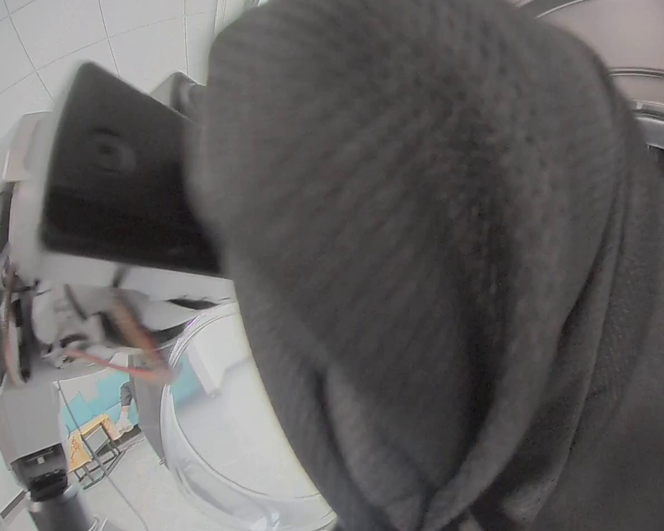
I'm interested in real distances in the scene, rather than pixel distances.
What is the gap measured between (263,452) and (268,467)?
0.99 inches

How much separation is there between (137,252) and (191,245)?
0.049ft

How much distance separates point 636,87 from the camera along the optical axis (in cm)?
8.5

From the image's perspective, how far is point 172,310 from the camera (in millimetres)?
88

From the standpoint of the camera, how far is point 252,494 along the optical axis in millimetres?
341

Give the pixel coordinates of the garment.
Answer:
(425,247)

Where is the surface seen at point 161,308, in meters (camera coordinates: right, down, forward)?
(-0.050, 0.011, 0.081)

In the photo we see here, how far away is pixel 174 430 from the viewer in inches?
12.63

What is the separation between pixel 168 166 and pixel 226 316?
0.306 m

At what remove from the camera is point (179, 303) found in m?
0.087

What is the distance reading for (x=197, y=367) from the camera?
0.351 m

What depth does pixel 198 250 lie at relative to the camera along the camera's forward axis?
0.073 m

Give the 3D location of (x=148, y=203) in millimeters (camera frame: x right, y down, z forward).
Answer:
(-41, -14, 62)

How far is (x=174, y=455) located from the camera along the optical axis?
29.6 centimetres
